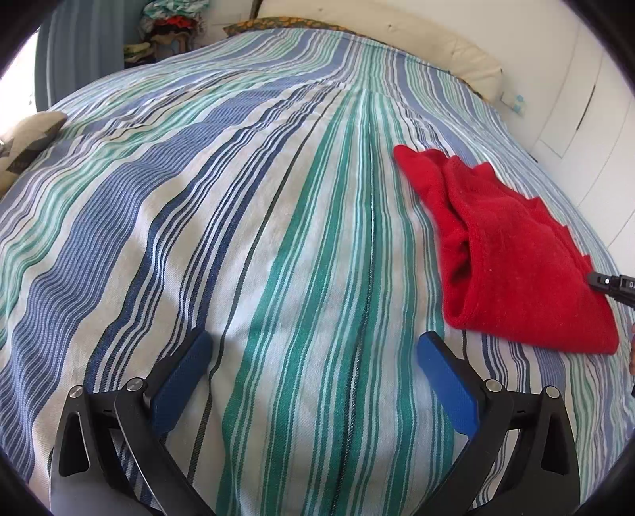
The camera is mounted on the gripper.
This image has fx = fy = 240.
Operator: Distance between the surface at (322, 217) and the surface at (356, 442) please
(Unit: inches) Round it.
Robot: 4 inches.
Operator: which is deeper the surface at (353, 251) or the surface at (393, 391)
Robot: The surface at (353, 251).
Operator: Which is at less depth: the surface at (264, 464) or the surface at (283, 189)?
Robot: The surface at (264, 464).
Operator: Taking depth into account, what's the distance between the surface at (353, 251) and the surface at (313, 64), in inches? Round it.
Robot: 39 inches.
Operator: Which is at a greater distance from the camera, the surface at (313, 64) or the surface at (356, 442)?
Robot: The surface at (313, 64).
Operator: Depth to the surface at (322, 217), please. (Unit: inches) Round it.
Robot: 5 inches.
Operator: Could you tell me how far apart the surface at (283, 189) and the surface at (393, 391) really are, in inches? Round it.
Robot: 5 inches.
